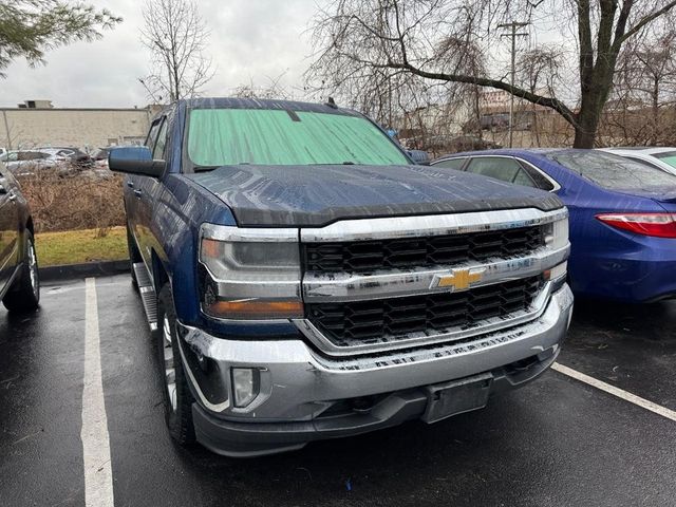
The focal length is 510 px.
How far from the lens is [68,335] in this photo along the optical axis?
4.70 metres

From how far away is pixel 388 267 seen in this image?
2.14 meters

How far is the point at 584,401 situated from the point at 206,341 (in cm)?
254

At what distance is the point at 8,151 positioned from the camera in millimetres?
12555

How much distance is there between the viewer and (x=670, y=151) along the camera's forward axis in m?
6.61

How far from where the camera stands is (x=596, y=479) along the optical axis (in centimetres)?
252

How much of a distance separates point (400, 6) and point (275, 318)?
1028 centimetres

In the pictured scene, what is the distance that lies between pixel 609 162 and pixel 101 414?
4979 millimetres

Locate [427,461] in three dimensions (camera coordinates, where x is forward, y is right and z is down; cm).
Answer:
(267, 47, 109)

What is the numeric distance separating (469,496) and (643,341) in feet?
8.89

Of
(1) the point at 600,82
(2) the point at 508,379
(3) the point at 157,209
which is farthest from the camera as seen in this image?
(1) the point at 600,82

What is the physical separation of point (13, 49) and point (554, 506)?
11729 mm

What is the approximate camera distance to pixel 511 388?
8.20 ft

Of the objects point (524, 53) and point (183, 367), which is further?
point (524, 53)

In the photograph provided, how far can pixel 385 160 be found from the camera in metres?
3.70

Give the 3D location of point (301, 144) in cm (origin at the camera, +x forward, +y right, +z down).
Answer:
(358, -26, -77)

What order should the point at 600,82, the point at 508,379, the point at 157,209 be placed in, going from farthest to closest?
the point at 600,82 → the point at 157,209 → the point at 508,379

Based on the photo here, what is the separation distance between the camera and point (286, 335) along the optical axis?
2.02m

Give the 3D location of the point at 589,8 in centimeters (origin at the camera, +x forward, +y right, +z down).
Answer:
(947, 468, -454)

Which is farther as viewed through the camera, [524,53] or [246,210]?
[524,53]

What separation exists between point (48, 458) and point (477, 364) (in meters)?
2.31

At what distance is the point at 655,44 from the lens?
36.0 ft

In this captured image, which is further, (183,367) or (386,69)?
(386,69)
